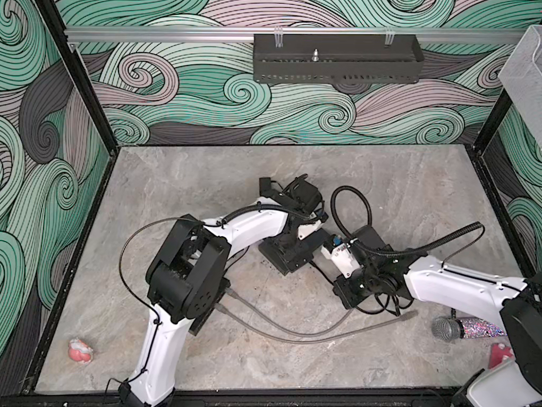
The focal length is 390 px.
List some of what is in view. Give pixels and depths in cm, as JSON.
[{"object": "upper grey ethernet cable", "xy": [266, 316], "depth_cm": 88.6}]
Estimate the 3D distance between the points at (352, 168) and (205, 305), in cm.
73.8
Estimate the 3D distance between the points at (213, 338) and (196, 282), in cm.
38.2
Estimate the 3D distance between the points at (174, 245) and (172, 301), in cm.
7.9
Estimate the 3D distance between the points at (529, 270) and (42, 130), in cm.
128.2
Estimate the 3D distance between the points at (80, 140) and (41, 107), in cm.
19.3
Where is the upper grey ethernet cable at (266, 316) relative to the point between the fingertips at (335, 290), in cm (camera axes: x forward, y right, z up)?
-1.3, -15.9, -5.6
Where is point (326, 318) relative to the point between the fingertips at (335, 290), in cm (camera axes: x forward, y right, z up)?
-1.4, -2.2, -6.1
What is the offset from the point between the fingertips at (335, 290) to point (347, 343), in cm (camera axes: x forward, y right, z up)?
-4.9, 2.0, -10.2
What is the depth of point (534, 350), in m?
0.45
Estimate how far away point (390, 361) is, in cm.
82.6
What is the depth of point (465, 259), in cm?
98.0
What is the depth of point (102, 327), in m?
0.87
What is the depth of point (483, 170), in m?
1.26
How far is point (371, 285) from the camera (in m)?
0.74
